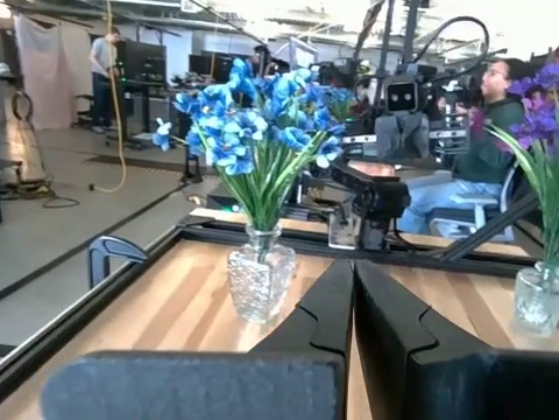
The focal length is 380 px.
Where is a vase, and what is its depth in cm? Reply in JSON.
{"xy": [262, 261], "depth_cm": 46.0}
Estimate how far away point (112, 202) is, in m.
3.404
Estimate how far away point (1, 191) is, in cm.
335.2
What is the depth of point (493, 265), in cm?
70.3
